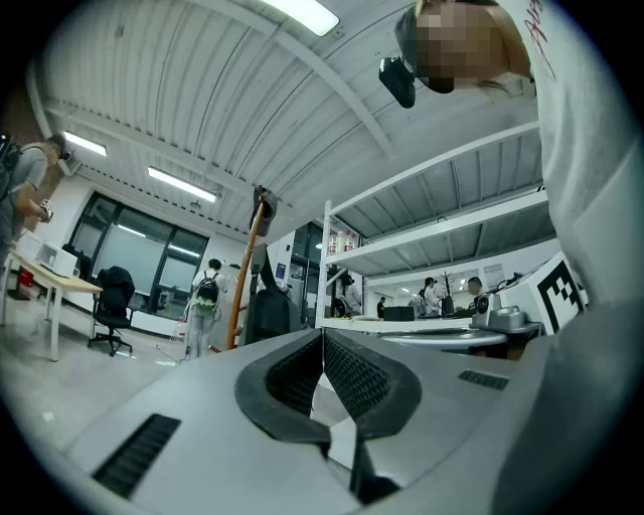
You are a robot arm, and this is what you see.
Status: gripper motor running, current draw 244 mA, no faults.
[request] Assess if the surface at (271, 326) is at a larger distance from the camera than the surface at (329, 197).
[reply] No.
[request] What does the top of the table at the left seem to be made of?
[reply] Light-coloured wood
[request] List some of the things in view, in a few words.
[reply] People, shelving, ceiling lights, windows, gripper
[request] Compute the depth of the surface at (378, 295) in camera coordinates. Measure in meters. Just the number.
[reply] 6.01
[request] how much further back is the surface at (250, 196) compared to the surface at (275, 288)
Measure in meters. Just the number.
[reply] 1.56
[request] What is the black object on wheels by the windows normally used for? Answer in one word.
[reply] Sitting
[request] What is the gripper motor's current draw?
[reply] The gripper motor is drawing 244 mA.
